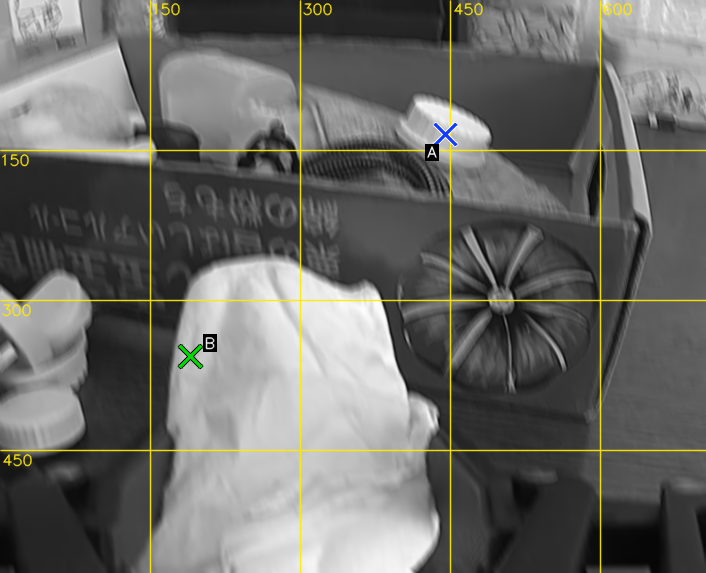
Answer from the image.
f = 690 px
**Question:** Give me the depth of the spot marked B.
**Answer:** 16.2 cm

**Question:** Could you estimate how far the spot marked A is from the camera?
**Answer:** 28.0 cm

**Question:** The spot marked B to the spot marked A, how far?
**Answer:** 16.2 cm

